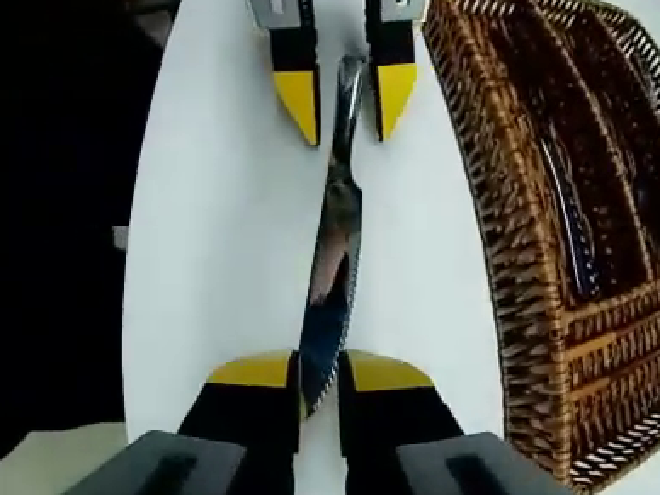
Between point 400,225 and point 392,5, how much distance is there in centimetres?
11.5

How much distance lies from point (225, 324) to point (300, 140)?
0.115 metres

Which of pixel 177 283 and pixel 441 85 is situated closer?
pixel 177 283

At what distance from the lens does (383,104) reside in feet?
0.577

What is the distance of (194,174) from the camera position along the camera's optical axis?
0.658 feet

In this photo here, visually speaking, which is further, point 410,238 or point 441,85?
point 441,85

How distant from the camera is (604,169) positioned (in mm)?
174

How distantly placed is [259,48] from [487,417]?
283 mm

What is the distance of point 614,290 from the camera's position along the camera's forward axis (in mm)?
167

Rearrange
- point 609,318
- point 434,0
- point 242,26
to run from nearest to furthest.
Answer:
point 609,318 → point 434,0 → point 242,26

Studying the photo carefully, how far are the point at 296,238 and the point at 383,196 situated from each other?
0.054 meters

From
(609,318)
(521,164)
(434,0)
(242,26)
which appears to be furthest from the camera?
(242,26)

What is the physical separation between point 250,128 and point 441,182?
121 millimetres

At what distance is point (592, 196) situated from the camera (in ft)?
0.617

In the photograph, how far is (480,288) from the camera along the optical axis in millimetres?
187

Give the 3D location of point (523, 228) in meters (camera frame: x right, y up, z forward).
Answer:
(0.092, 0.006, 0.155)

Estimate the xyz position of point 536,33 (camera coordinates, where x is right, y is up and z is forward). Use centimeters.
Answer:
(16.3, 15.7, 20.7)

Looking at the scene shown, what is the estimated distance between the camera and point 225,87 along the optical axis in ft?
0.721

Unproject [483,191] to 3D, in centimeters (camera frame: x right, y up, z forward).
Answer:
(8.8, 3.0, 19.0)

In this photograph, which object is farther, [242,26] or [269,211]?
[242,26]

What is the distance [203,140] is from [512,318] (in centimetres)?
20.6

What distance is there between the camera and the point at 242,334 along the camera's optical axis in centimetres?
17.6

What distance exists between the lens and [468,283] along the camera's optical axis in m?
0.188
